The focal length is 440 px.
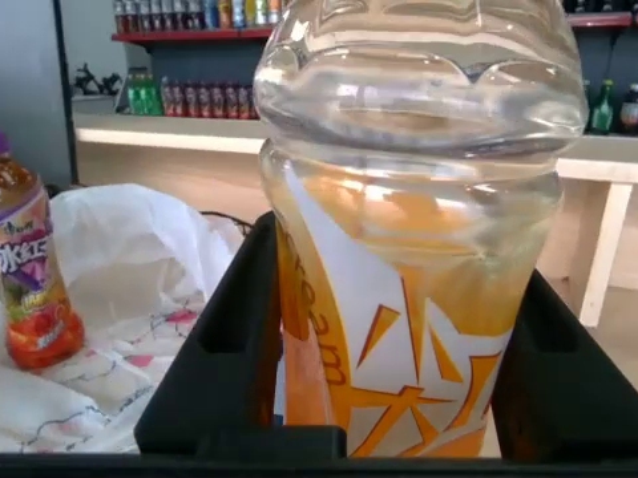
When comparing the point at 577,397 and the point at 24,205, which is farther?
the point at 24,205

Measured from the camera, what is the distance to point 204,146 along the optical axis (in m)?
0.597

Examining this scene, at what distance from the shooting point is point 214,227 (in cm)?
48.3

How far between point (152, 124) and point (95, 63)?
3252mm

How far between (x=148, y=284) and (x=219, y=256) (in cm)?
14.3

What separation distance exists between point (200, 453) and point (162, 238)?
47.3 centimetres

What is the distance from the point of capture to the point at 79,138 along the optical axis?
2.244ft

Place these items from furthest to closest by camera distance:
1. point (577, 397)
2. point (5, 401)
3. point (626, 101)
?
point (626, 101) → point (5, 401) → point (577, 397)

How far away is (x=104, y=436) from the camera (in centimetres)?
34.5

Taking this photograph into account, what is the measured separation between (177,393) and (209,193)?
2.313ft

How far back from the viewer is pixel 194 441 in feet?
0.211

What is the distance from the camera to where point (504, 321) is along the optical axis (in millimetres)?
78

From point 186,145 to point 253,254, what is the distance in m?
0.549

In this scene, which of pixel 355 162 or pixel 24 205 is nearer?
pixel 355 162

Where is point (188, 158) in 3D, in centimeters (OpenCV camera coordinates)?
(-21.5, -13.3, 73.5)

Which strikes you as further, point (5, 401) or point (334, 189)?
point (5, 401)

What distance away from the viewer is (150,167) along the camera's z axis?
0.777 meters

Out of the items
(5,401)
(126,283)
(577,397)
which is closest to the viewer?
(577,397)

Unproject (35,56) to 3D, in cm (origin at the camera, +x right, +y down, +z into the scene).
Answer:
(-41.0, -26.5, 65.3)

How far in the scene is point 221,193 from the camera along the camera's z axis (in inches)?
29.10

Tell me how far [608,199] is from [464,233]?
0.417 meters

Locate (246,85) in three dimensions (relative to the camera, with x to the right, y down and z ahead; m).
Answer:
(-0.341, -0.733, 2.098)

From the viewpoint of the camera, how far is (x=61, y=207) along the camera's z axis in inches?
20.02
